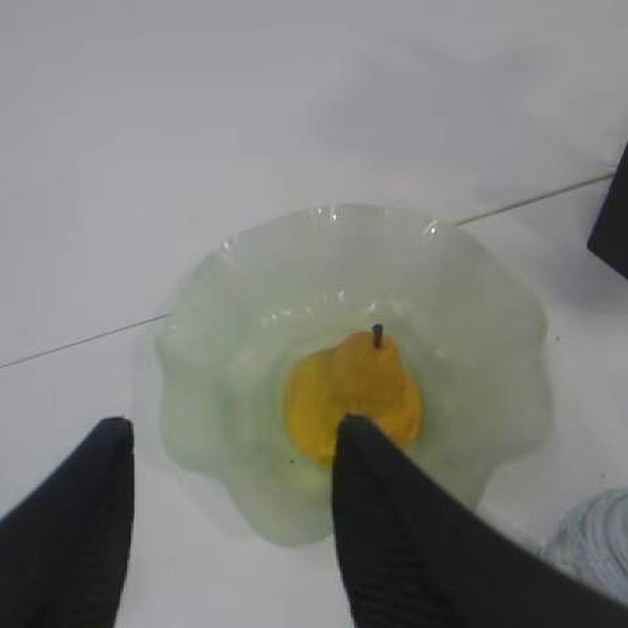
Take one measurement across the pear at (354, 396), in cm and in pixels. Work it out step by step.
Physical span ≈ 7.4 cm
Edges: (283, 414), (415, 381)
Apparent span = √((415 − 283)² + (414 − 381)²) = 136 px
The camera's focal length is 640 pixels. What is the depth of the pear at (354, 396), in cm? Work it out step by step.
Distance from the camera = focal length × physical span / apparent span = 640 × 7.4 / 136 = 34.8 cm
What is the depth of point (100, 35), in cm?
72.7
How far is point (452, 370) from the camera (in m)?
0.392
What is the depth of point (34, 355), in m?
0.475
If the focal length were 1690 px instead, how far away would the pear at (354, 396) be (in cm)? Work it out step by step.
Distance from the camera = focal length × physical span / apparent span = 1690 × 7.4 / 136 = 92.0 cm
